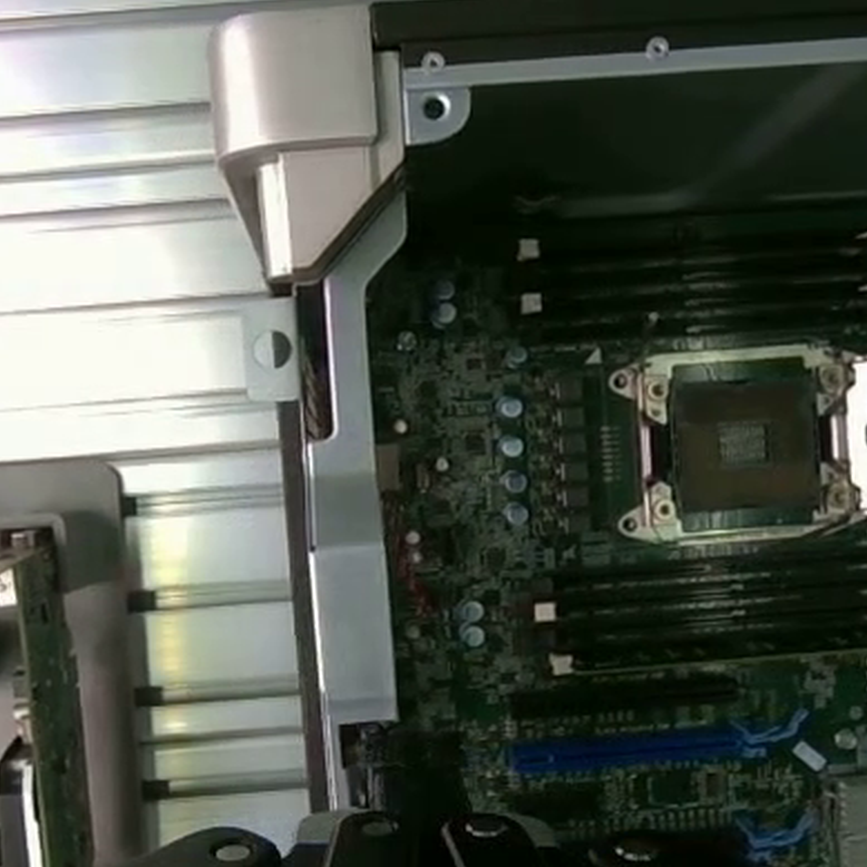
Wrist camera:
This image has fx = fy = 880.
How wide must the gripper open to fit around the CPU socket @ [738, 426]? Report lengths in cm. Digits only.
8.2

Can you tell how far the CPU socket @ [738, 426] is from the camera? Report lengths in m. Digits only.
0.343

